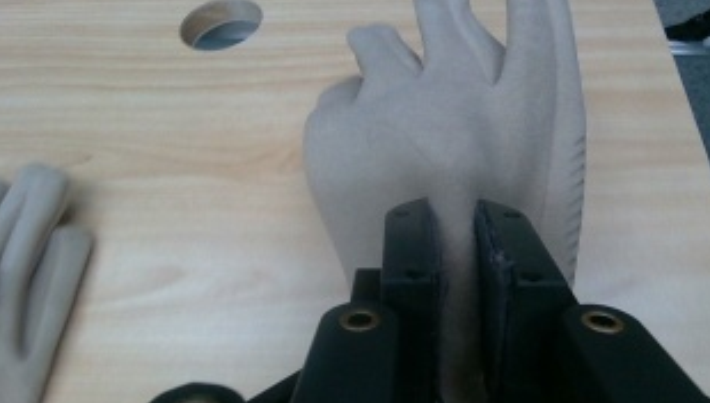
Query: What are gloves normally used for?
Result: They are worn to protect the hands or keep them warm.
Query: what's the real distance the soft beige knitted glove at <456, 143> to the spot at pixel <580, 264>
I need it in centimeters. Use a full sentence.
Result: The real-world distance between the soft beige knitted glove at <456, 143> and the spot at pixel <580, 264> is approximately 8.5 cm.
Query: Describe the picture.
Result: A black gripper is positioned over a greyish-beige glove on a light wooden table with a round hole, with part of another glove at the left.
Query: Tell me the distance between the spot at pixel <468, 136> and the spot at pixel <278, 289>. I need it in centimeters. Use a full sentence.
Result: The distance from the spot at pixel <468, 136> to the spot at pixel <278, 289> is 10.2 cm.
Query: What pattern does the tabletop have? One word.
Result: Woodgrain
